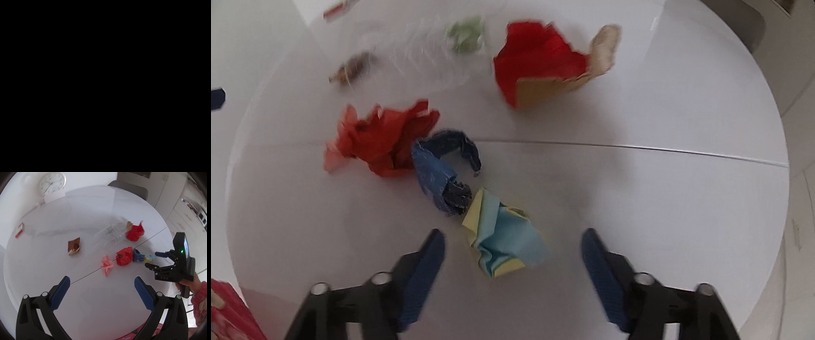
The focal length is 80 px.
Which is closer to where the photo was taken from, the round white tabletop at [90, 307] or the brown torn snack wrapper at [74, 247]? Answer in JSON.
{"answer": "round white tabletop"}
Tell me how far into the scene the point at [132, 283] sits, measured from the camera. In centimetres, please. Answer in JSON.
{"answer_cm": 22.5}
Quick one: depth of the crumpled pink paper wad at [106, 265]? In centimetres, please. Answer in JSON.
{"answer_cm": 23.1}
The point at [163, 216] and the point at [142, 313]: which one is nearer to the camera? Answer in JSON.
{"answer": "point at [142, 313]"}
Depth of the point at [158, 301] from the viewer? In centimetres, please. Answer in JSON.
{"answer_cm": 5.3}
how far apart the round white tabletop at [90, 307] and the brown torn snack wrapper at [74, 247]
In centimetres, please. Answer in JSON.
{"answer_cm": 19.6}
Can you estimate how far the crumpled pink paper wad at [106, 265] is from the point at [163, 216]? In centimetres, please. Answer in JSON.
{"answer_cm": 198.2}
